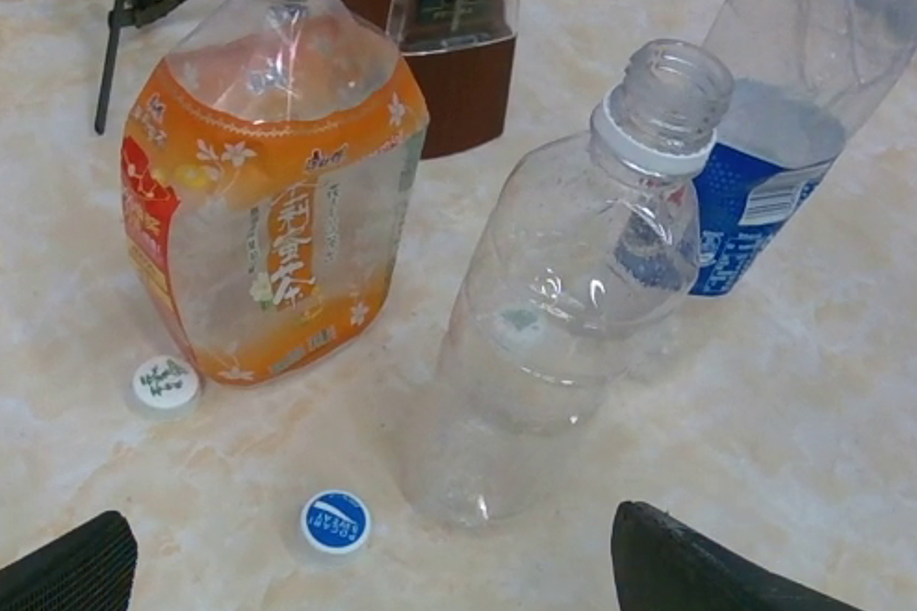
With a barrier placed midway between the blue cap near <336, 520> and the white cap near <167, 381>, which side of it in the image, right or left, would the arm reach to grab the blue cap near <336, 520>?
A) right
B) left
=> A) right
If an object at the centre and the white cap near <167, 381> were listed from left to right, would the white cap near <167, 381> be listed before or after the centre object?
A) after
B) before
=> B) before
